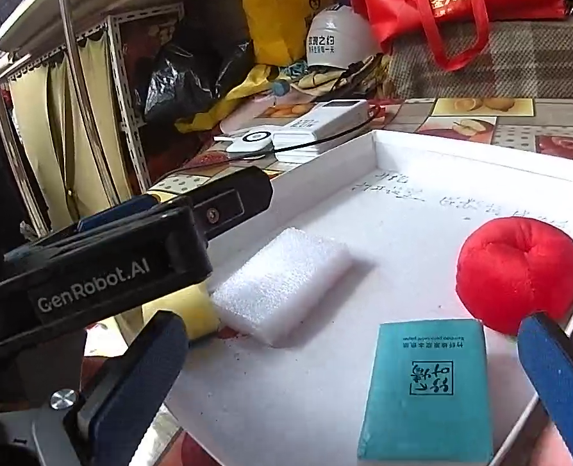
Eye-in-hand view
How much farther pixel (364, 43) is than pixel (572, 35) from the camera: 34.3 cm.
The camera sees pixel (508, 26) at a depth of 55.5 cm.
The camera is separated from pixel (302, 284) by 24.4 cm.
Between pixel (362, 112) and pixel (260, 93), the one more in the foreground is pixel (362, 112).
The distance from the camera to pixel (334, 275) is 25.9 cm.
